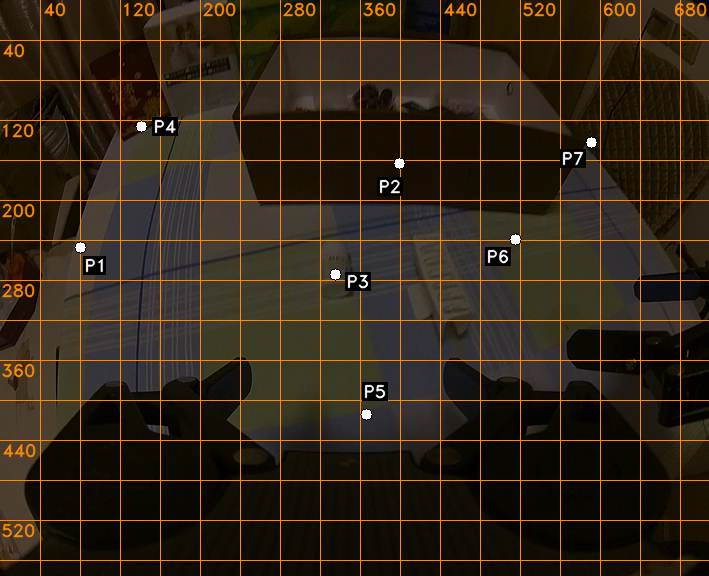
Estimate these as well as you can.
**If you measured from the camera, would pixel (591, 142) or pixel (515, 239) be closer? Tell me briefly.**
Pixel (515, 239), it seems.

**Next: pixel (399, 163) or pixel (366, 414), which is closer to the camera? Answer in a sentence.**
Pixel (366, 414) is closer.

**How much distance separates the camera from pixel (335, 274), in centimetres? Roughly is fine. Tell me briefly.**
28 centimetres from the camera.

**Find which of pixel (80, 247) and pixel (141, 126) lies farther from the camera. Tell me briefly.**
Farther: pixel (141, 126)

